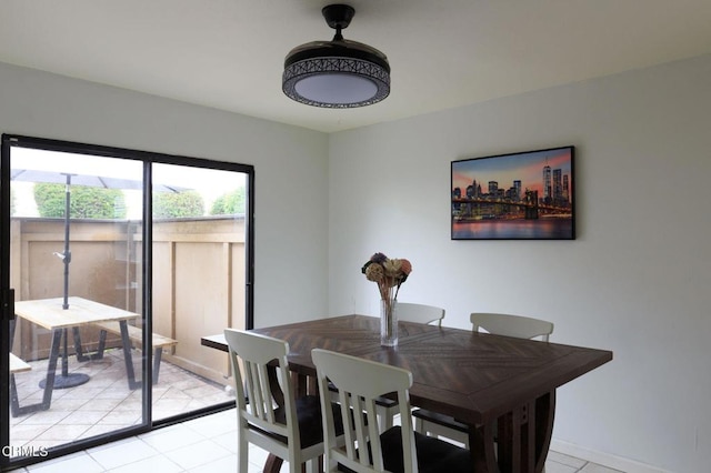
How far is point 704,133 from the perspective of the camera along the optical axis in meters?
2.61

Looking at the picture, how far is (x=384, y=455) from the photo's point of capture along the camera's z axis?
180 cm

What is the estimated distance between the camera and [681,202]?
105 inches

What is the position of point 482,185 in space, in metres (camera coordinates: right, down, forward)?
(0.92, -0.36, 3.48)

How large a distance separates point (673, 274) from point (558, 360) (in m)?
1.22

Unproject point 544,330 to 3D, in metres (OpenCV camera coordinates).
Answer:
(0.96, 0.48, 2.45)

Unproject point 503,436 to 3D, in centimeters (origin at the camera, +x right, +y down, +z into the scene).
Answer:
(55, 74, 179)

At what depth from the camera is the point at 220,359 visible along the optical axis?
12.9 feet

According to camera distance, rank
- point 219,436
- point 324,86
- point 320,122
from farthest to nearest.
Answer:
point 320,122 → point 219,436 → point 324,86

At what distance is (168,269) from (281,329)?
132 centimetres

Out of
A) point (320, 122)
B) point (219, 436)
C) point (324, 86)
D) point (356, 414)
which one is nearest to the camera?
point (356, 414)

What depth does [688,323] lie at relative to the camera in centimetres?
265

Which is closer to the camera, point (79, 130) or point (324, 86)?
point (324, 86)

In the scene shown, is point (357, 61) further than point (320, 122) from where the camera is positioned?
No

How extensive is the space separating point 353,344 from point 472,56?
168cm

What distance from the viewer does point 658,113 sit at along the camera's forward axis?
2.76 m

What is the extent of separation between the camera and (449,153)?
3.71m

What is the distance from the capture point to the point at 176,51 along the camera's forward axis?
8.53 feet

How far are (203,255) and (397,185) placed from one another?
66.0 inches

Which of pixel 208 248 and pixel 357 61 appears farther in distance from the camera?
pixel 208 248

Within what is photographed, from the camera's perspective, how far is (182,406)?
11.9 feet

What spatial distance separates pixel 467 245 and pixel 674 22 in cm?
184

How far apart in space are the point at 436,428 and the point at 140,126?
107 inches
